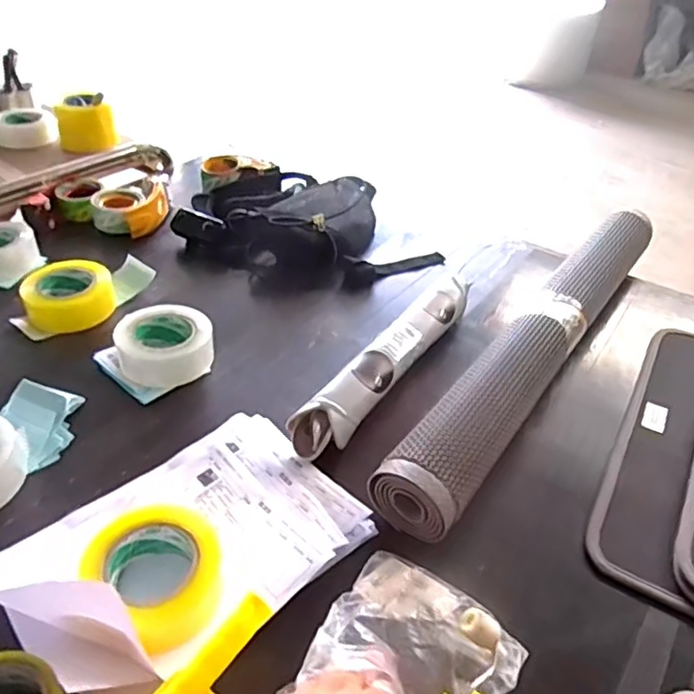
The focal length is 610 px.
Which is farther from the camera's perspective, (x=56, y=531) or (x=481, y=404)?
(x=481, y=404)

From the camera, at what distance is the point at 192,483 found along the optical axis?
0.67 m

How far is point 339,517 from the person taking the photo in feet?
2.12

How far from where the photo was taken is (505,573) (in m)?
0.62

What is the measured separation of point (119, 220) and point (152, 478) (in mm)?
541

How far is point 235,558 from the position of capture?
0.60m

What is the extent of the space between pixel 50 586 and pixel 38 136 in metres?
0.95

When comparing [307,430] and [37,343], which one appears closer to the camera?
[307,430]

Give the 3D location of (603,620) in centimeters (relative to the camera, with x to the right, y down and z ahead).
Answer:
(24.6, 26.3, 59.0)

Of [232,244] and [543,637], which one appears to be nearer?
[543,637]

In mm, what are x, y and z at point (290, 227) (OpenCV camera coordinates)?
(-87, -186, 952)

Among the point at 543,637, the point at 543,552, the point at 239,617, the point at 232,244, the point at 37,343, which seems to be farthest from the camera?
the point at 232,244

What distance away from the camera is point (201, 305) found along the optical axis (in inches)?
37.03

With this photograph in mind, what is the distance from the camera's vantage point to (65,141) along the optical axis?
114.7 cm

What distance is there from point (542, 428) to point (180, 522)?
46.0 centimetres

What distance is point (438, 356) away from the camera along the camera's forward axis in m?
0.92

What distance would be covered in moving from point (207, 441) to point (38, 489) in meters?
0.18

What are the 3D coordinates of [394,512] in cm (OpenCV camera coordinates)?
(4.9, 17.2, 63.6)

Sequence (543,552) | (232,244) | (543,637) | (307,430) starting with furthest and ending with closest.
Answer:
1. (232,244)
2. (307,430)
3. (543,552)
4. (543,637)

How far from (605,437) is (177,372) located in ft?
1.78

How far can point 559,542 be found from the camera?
652 millimetres

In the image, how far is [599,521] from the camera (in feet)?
2.20

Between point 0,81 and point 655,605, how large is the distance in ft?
4.44
